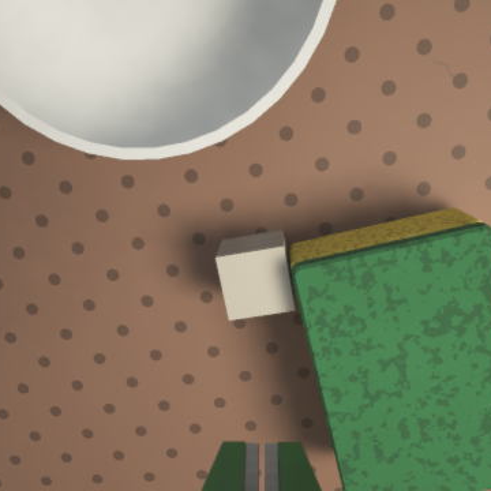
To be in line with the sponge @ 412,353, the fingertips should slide 4.6 cm to the right.
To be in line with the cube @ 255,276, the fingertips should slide 0.2 cm to the left.
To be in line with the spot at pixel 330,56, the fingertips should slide 2.1 cm to the right.
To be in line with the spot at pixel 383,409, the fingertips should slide 3.9 cm to the right.
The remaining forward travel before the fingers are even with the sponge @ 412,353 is 5.8 cm.
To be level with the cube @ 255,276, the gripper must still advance 6.6 cm.
